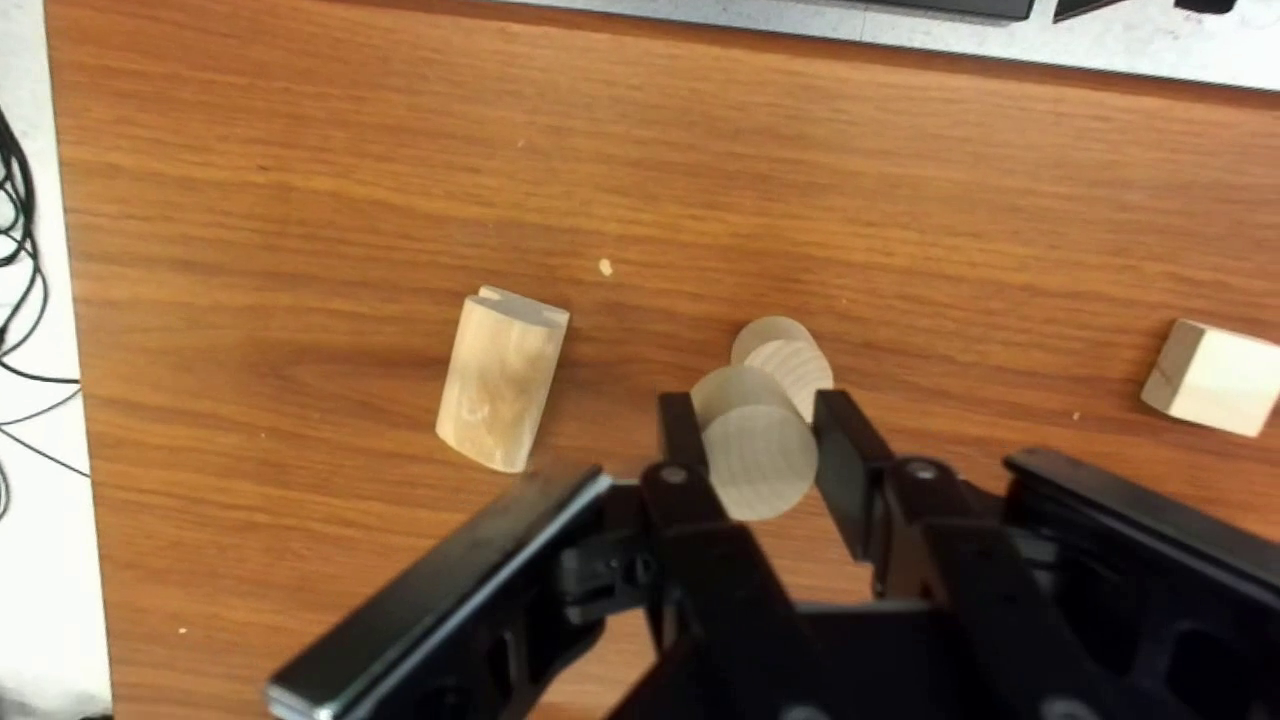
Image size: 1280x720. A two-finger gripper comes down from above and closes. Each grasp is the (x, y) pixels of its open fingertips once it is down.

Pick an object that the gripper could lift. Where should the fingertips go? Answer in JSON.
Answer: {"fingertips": [[431, 350], [581, 393]]}

